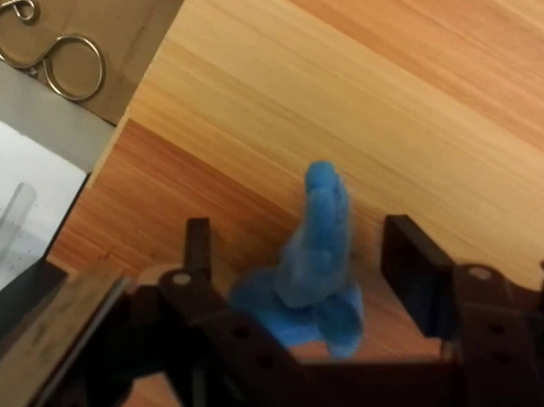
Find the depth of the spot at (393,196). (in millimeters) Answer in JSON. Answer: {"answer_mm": 190}
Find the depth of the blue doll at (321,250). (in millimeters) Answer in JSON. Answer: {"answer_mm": 139}
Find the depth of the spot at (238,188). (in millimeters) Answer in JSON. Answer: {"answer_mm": 190}
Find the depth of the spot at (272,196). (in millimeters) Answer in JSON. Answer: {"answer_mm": 190}
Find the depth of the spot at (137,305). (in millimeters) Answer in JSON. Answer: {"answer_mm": 118}
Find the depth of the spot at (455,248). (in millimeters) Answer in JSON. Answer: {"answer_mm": 195}
